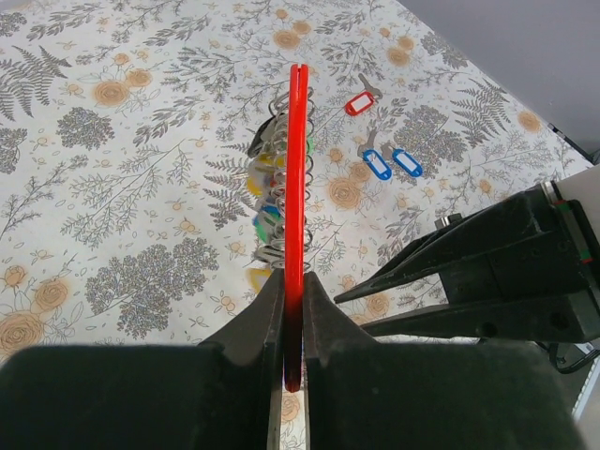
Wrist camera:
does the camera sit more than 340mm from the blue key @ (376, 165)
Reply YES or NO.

YES

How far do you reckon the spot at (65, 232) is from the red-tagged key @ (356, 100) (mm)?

Approx. 396mm

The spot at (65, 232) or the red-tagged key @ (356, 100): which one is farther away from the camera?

The red-tagged key @ (356, 100)

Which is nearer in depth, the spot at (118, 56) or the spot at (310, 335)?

The spot at (310, 335)

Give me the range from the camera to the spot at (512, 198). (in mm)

Approx. 167mm

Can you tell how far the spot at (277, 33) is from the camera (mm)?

Approx. 544mm

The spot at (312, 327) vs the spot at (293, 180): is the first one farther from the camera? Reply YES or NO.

NO

